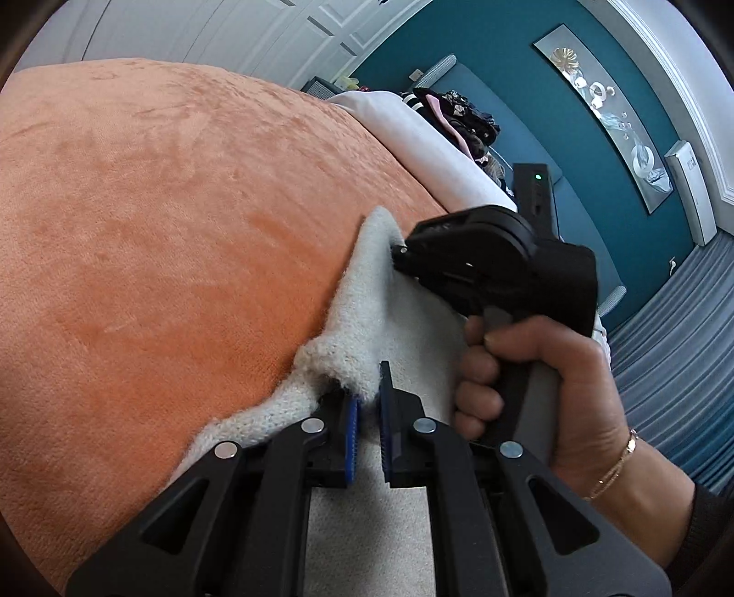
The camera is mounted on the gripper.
Which is farther out, point (346, 233) or point (331, 436)?
Options: point (346, 233) | point (331, 436)
-> point (346, 233)
What's the distance to point (305, 286) from the camera position?
Options: 0.141 metres | 0.091 metres
-> 0.141 metres
Verify: point (325, 493) has smaller depth from the camera than point (588, 243).
Options: Yes | No
-> Yes
Let me know the depth of point (394, 239).
Options: 0.233 metres | 0.163 metres
-> 0.233 metres
Please report the distance between the lens and point (494, 111).
Options: 1.262 metres | 2.507 metres | 0.320 metres | 0.635 metres
-> 1.262 metres
